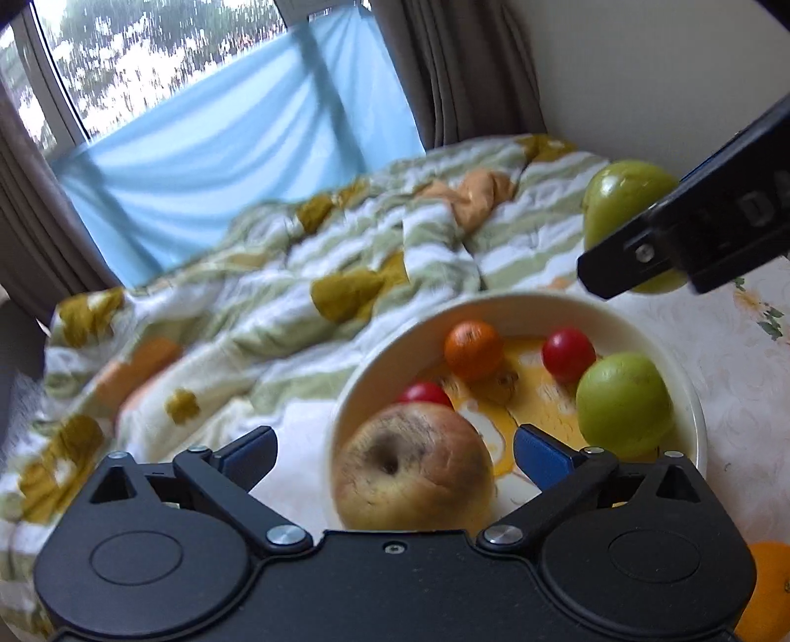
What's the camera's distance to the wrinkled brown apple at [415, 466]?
13.1 centimetres
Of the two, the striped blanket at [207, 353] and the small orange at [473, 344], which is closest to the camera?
The small orange
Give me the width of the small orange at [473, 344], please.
3.5 centimetres
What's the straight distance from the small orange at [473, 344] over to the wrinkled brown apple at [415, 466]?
9.7 centimetres
